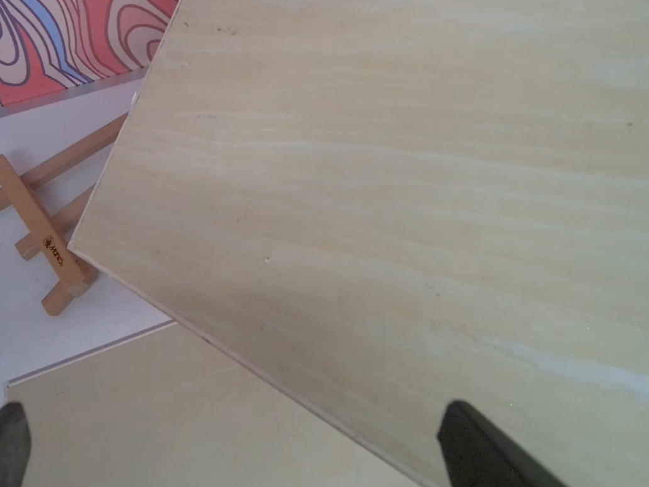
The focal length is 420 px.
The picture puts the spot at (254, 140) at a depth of 0.19 metres.
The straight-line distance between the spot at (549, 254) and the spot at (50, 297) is 0.43 metres.
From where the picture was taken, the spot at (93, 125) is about 0.50 metres away.
